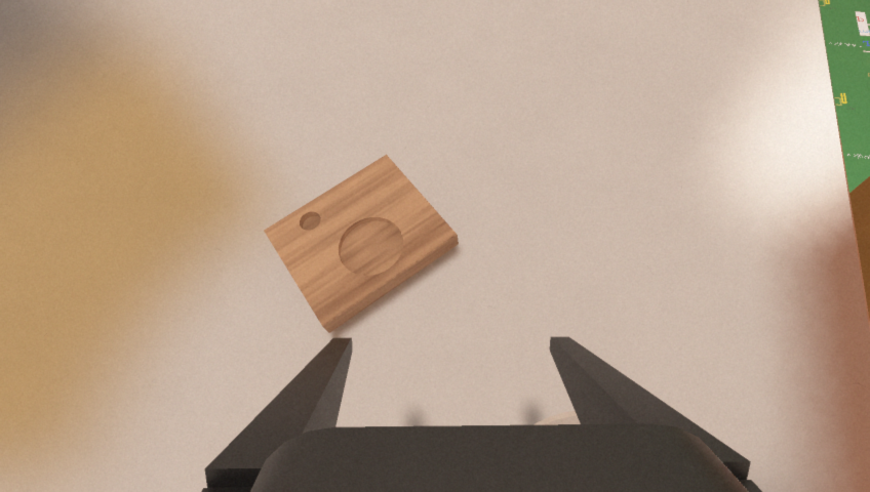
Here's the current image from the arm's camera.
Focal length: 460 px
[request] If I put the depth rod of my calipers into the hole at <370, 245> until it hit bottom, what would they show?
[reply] 0.004 m
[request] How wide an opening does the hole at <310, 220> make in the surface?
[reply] 0.011 m
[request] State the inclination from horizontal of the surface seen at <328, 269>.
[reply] 0 degrees
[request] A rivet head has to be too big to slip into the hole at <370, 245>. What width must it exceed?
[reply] 0.033 m
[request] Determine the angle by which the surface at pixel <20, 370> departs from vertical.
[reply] 90 degrees
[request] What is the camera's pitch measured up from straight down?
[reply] 29 degrees
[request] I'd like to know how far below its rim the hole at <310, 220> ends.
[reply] 0.005 m
